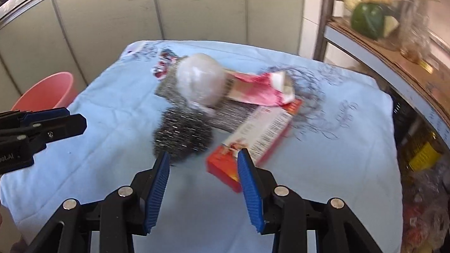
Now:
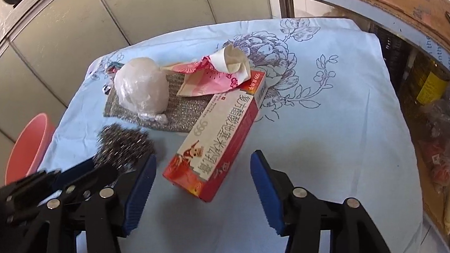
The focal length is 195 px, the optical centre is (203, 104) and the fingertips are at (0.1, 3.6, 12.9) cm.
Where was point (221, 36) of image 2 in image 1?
[267, 61]
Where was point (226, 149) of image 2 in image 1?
[266, 150]
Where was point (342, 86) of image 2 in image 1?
[356, 128]
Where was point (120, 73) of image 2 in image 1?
[189, 61]
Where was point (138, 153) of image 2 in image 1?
[200, 136]
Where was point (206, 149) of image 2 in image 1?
[249, 146]
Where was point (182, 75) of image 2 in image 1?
[236, 81]
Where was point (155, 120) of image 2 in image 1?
[203, 111]
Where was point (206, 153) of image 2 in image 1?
[249, 149]
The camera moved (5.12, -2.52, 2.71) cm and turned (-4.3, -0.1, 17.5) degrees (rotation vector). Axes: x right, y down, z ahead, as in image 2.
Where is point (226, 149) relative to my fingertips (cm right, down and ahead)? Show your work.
In image 1: (266, 150)
Lens distortion: too large to triangulate
Estimated depth ~ 15.4 cm
Right of the camera = (x - centre x) * depth / focal length = (226 - 203) * 15.4 / 195 = 1.8 cm
Down from the camera = (y - centre y) * depth / focal length = (149 - 104) * 15.4 / 195 = 3.6 cm
Offset = (right, down, depth) - fingertips = (1.8, 3.6, 15.4) - (0.1, 3.6, 12.9) = (1.7, 0.0, 2.5) cm
Is that point where the fingertips would close? no
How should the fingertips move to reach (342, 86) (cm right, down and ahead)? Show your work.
In image 1: (356, 128)
Lens distortion: too large to triangulate
Estimated depth ~ 17.0 cm
Right of the camera ~ 14.9 cm
Down from the camera ~ -2.0 cm
Offset = (right, down, depth) - fingertips = (14.9, -2.0, 17.0) - (0.1, 3.6, 12.9) = (14.8, -5.6, 4.1) cm
Is that point where the fingertips would close? no
